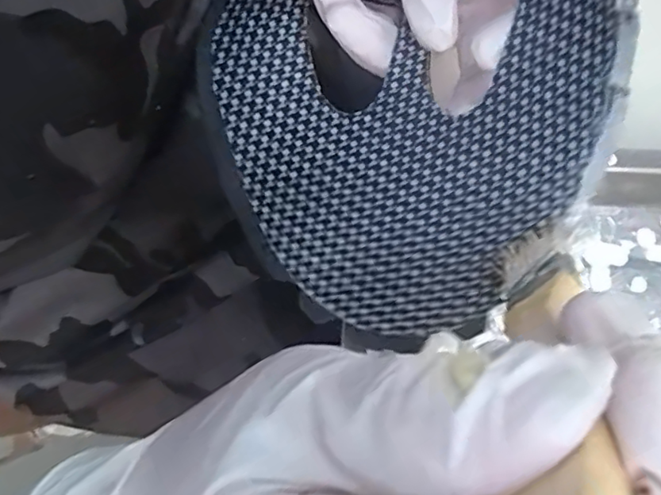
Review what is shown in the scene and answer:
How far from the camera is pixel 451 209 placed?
8.14 inches

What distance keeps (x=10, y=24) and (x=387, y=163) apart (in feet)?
0.46

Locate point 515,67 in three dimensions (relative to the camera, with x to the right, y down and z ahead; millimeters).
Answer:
(63, -61, 188)

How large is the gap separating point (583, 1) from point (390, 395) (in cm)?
14.1

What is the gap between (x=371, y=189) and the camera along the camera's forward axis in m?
0.22

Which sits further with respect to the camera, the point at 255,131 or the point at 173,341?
the point at 173,341

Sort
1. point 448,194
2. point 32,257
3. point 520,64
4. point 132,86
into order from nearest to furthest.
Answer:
1. point 520,64
2. point 448,194
3. point 132,86
4. point 32,257

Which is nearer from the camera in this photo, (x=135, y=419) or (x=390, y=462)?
(x=390, y=462)

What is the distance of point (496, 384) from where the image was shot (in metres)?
0.08

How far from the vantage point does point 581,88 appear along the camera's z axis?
17.3 cm

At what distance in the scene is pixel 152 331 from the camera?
0.40 m

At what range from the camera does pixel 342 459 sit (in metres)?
0.09

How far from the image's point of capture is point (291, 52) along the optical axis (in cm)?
22.4

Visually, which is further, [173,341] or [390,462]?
[173,341]

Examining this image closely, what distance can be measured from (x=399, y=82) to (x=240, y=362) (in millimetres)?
252

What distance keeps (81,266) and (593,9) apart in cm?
30.5

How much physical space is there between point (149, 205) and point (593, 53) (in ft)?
0.89

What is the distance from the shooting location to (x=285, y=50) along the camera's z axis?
0.22 m

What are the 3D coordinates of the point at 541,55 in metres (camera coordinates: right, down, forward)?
(0.070, -0.063, 0.181)

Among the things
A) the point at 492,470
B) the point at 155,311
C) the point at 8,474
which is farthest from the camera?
the point at 8,474

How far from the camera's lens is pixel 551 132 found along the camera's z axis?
18.4 cm

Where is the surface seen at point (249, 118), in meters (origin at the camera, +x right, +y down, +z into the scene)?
(-0.030, -0.049, 0.224)

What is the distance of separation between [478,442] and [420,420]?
10mm
